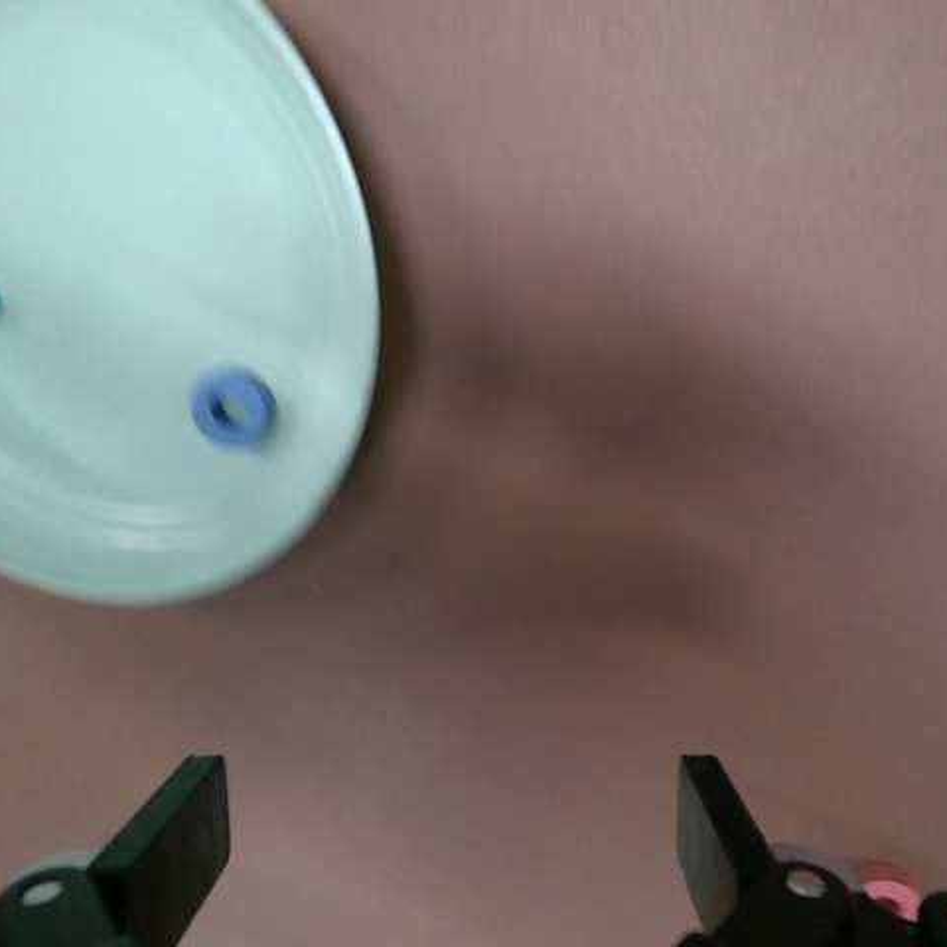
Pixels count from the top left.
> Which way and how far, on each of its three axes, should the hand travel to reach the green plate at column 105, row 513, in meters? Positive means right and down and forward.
(-0.121, -0.044, +0.091)
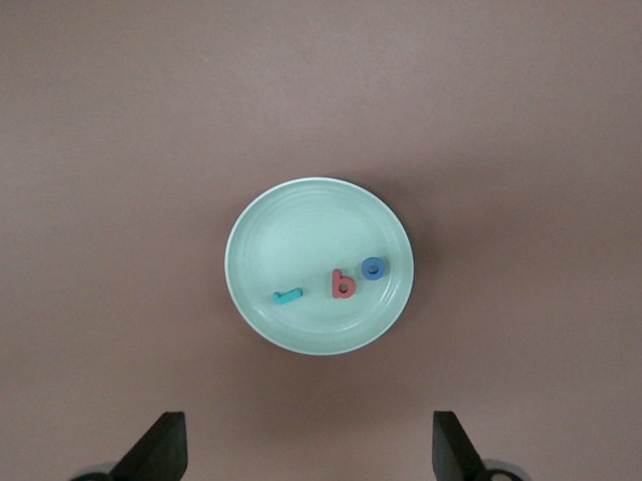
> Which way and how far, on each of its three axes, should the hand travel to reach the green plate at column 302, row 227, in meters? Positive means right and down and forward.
(-0.028, -0.075, +0.289)
